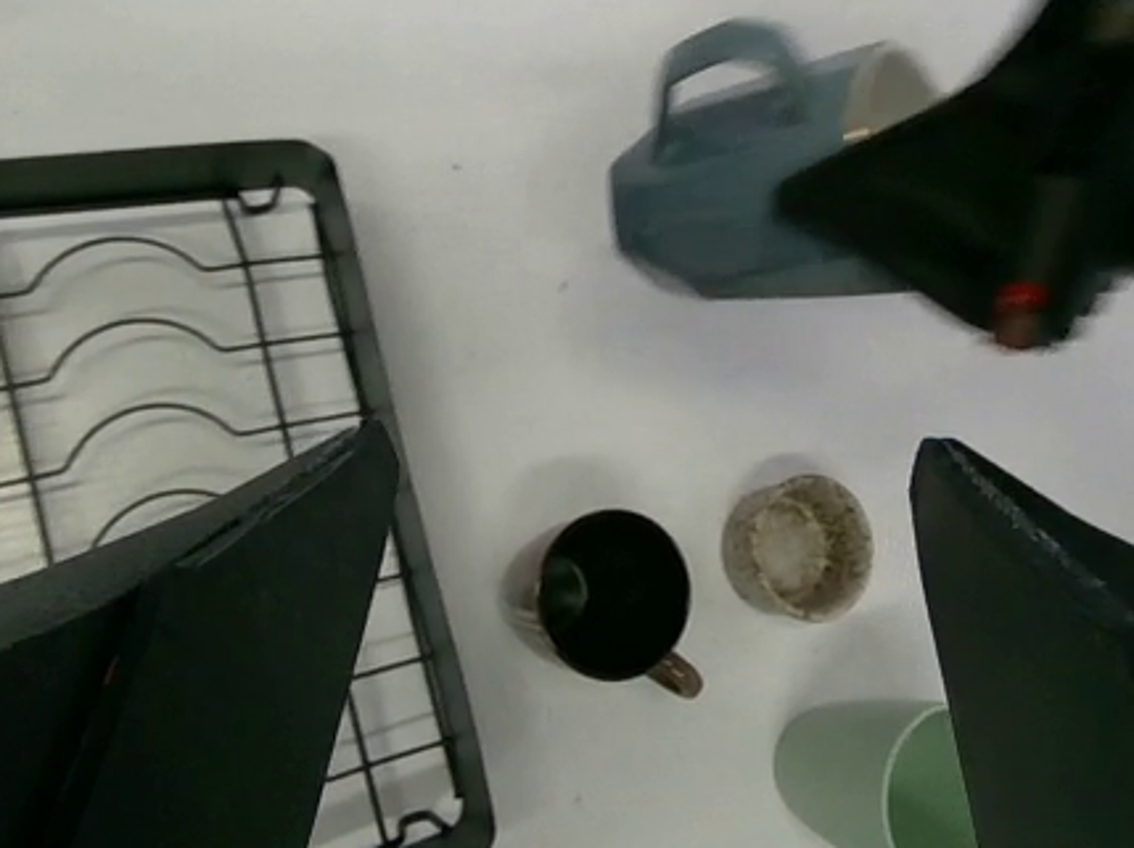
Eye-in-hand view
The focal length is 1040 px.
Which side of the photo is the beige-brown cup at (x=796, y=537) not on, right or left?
left
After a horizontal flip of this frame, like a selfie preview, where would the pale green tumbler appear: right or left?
left
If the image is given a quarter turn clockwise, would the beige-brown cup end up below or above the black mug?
below
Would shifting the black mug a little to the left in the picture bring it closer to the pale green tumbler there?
no
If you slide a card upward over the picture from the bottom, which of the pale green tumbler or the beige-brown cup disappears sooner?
the pale green tumbler
